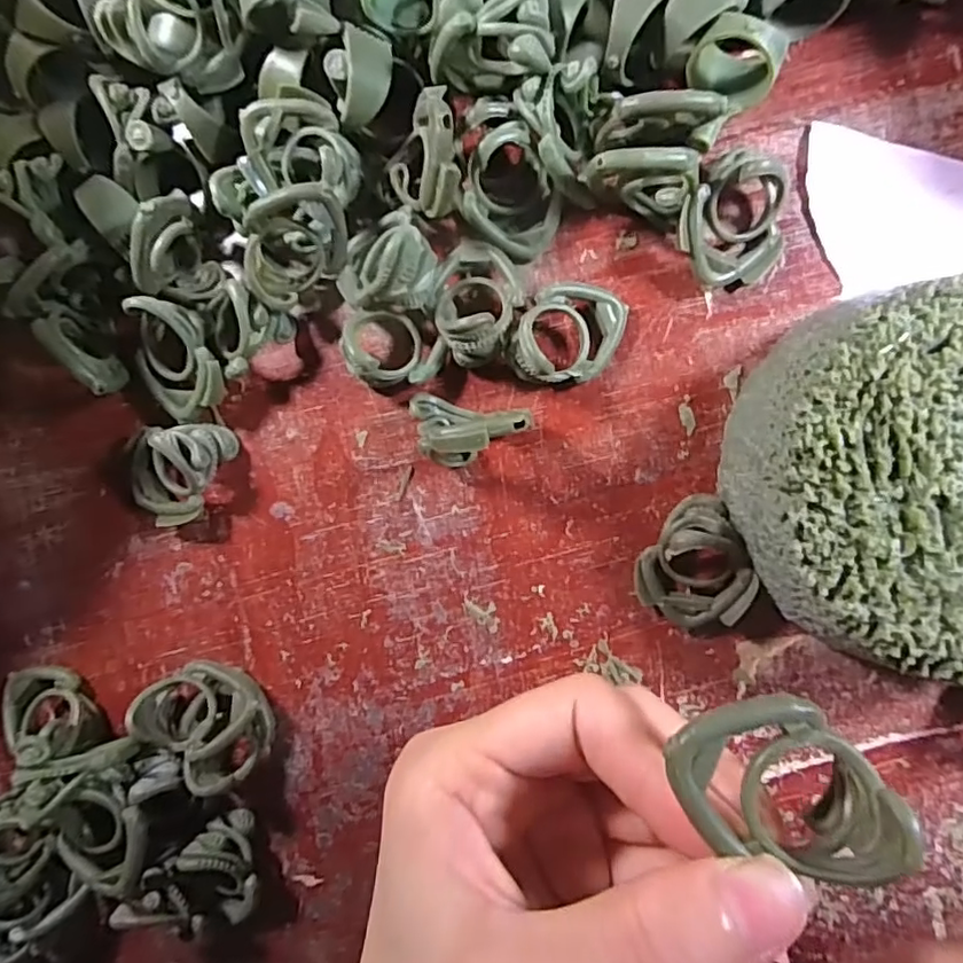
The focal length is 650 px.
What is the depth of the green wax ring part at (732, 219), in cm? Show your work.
Endpoints: (732, 150), (732, 289)
True size ≈ 4.1 cm
Size in pixels = 289 − 150 = 139 px
Distance = focal length × true size ÷ size in pixels = 650 × 4.1 ÷ 139 = 19.2 cm
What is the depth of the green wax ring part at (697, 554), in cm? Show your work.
Endpoints: (697, 493), (697, 632)
True size ≈ 4.2 cm
Size in pixels = 632 − 493 = 139 px
Distance = focal length × true size ÷ size in pixels = 650 × 4.2 ÷ 139 = 19.6 cm
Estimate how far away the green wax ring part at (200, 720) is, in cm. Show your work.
Endpoints: (149, 685), (246, 778)
True size ≈ 4.5 cm
Size in pixels = √((246 − 149)² + (778 − 685)²) = 134 px
Distance = focal length × true size ÷ size in pixels = 650 × 4.5 ÷ 134 = 21.8 cm
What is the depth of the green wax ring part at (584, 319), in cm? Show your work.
Endpoints: (511, 335), (624, 335)
True size ≈ 3.4 cm
Size in pixels = 624 − 511 = 113 px
Distance = focal length × true size ÷ size in pixels = 650 × 3.4 ÷ 113 = 19.6 cm
